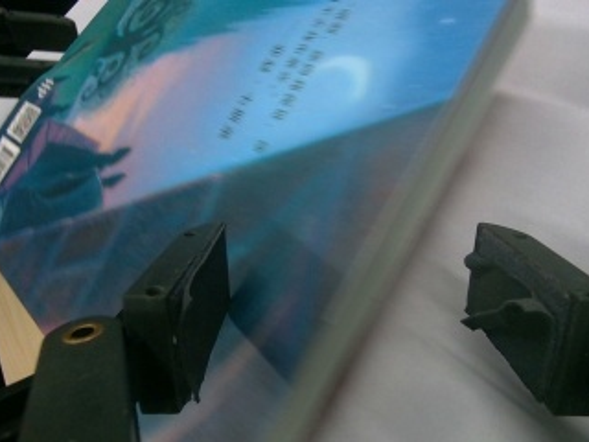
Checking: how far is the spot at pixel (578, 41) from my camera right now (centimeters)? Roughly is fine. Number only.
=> 14
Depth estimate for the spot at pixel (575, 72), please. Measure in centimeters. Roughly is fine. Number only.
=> 14
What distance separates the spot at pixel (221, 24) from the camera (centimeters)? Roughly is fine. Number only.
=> 18
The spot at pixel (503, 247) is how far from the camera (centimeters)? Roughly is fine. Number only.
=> 8
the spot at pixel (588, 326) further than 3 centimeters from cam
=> Yes.
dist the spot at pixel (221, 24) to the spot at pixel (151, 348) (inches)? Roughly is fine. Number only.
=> 6
